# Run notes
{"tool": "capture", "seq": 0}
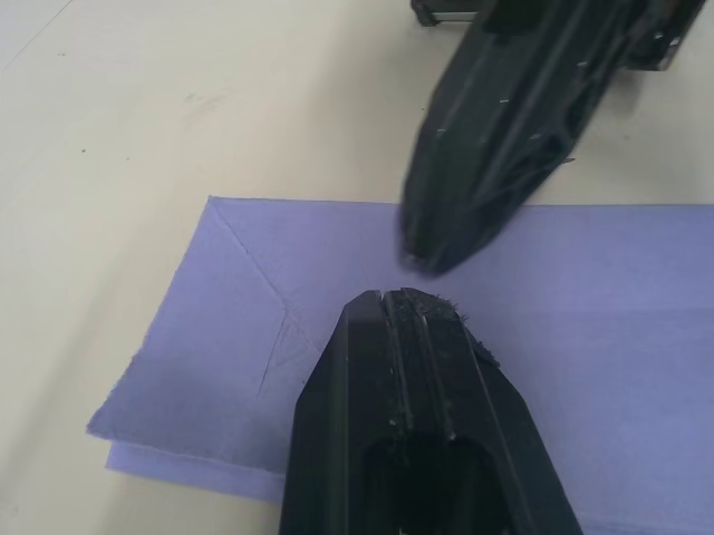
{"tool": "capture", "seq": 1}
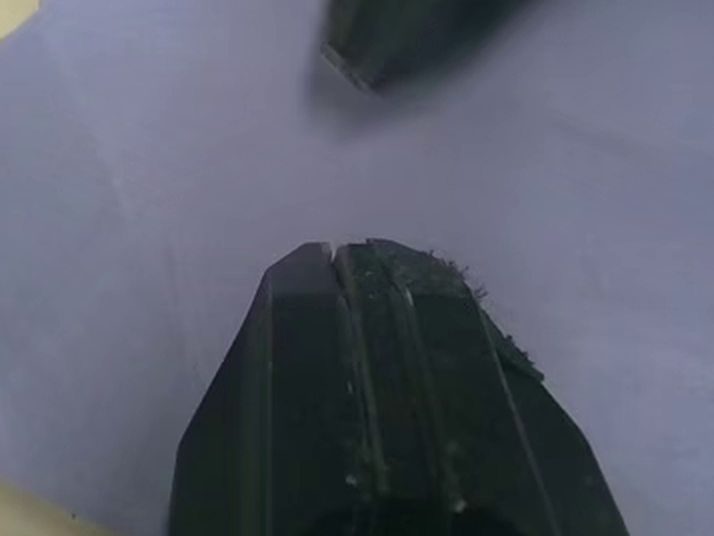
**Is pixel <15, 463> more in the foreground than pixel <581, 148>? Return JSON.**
{"estimate": true}

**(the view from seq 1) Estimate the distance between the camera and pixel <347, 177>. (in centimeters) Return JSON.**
{"estimate_cm": 10.4}

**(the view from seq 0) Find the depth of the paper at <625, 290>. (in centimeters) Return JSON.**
{"estimate_cm": 9.1}

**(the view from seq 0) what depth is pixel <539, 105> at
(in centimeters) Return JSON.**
{"estimate_cm": 7.7}

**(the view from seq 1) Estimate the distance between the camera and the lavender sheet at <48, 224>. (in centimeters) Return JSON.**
{"estimate_cm": 9.4}

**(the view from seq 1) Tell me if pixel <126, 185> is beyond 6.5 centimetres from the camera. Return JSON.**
{"estimate": true}

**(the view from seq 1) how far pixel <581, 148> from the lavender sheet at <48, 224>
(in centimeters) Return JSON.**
{"estimate_cm": 6.8}

